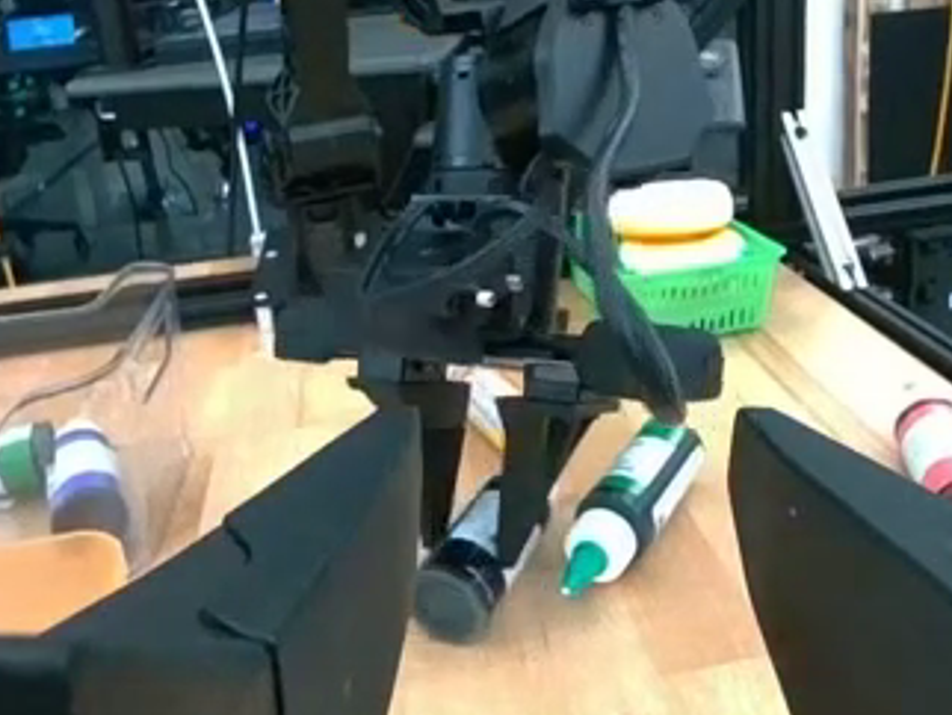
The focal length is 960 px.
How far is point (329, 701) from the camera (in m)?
0.069
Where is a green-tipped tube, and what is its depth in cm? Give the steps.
Pixel: (619, 506)
Edges: (595, 485), (658, 535)
Size in the image = √((658 − 595)² + (535 − 485)²) = 80 px
Real size ≈ 3.4 cm
Depth = focal length × real size ÷ size in the image = 960 × 3.4 ÷ 80 = 40.8 cm
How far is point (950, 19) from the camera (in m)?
3.266
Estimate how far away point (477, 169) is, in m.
0.363
